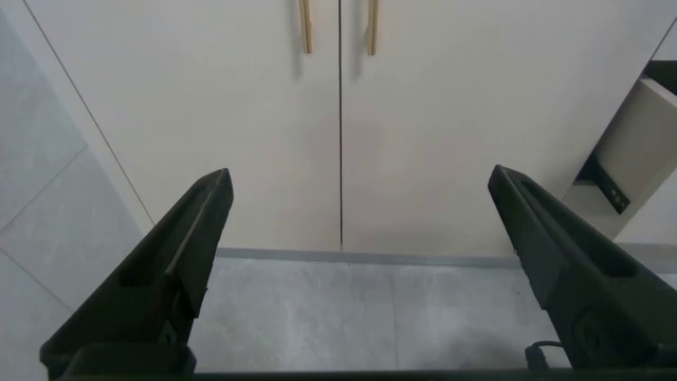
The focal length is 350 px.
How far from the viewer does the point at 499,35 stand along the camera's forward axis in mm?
405

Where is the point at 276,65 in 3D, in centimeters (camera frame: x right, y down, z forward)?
(-7.9, -17.1, 44.8)

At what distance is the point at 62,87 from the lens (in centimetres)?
49.5

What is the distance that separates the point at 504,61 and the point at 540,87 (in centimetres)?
6.6

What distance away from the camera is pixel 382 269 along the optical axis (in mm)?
826

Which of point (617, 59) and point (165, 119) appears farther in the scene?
point (165, 119)

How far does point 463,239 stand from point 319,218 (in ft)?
0.935

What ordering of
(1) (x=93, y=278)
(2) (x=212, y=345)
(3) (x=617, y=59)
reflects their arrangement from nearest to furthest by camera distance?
(3) (x=617, y=59) → (1) (x=93, y=278) → (2) (x=212, y=345)

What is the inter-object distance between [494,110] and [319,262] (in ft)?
1.760

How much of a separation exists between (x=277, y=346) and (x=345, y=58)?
0.573 meters

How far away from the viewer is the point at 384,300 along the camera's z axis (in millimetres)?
770

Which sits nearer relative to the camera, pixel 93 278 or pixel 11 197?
pixel 11 197

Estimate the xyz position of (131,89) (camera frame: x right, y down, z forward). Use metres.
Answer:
(-0.294, -0.153, 0.488)

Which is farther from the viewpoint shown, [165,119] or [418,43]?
[165,119]

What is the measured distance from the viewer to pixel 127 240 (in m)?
0.678

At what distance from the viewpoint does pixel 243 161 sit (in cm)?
56.9

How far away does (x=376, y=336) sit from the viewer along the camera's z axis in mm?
715

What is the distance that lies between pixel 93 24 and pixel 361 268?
26.37 inches

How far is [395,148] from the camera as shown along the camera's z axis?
53.3cm

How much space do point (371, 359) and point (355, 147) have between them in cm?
43.0

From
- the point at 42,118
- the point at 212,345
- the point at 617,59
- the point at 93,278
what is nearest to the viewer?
the point at 617,59

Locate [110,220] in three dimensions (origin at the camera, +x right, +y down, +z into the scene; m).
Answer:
(-0.418, 0.045, 0.630)

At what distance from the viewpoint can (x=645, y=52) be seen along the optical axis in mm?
406
